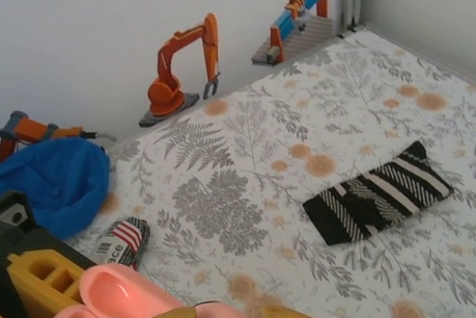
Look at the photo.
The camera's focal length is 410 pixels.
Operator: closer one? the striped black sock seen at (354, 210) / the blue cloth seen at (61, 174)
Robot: striped black sock
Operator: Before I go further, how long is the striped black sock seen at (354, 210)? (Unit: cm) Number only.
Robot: 16.0
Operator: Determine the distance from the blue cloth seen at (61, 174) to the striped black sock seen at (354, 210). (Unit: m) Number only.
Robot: 0.423
